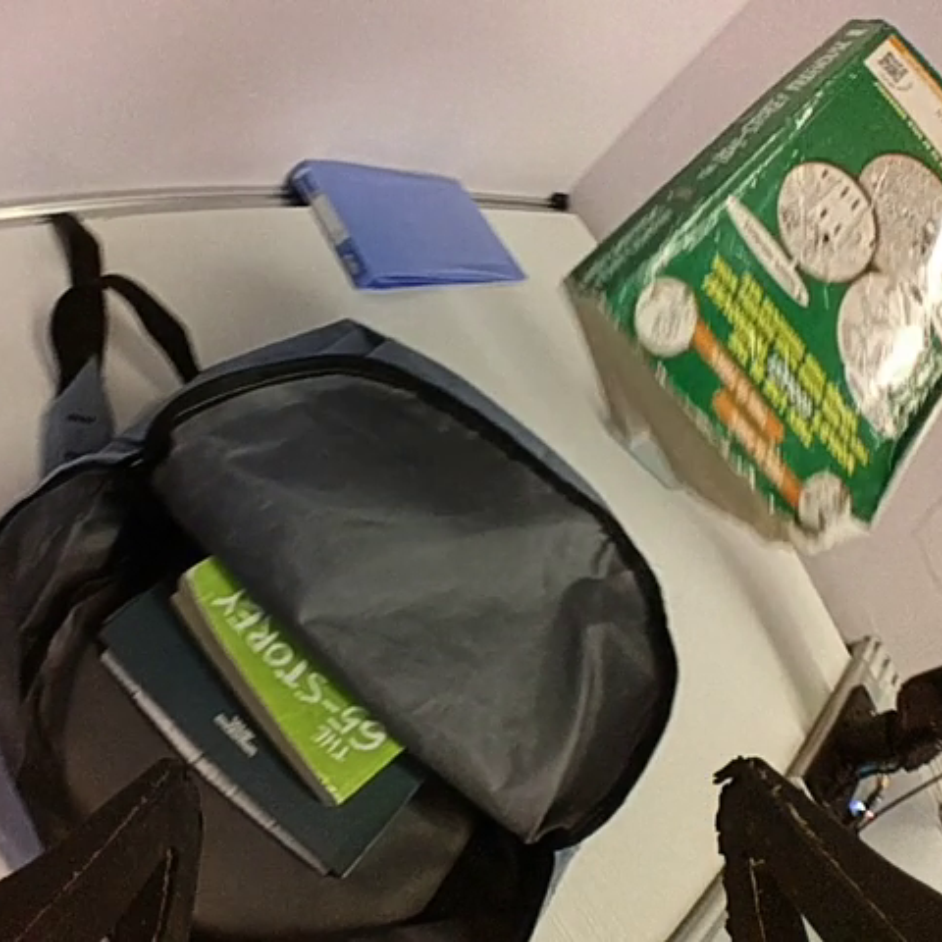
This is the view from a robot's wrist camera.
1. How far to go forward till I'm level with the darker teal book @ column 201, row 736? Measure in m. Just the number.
0.141
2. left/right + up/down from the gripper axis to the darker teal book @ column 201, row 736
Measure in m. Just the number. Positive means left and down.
[0.132, 0.161]
